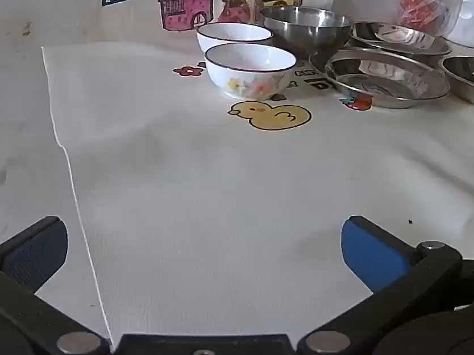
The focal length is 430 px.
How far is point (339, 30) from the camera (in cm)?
49.0
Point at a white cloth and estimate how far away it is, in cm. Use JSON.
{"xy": [213, 220], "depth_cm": 24.4}
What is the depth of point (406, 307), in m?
0.066
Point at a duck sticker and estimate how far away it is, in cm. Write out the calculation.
Location: (263, 117)
Opposite edges: (228, 112), (309, 120)
Apparent size = sqrt((309 - 228)^2 + (120 - 112)^2) = 81 px
Real size: about 7.2 cm
Depth = focal length * real size / apparent size = 430 * 7.2 / 81 = 38.2 cm
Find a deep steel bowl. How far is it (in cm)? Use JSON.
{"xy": [305, 30], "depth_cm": 48.6}
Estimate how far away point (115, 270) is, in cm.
20.5
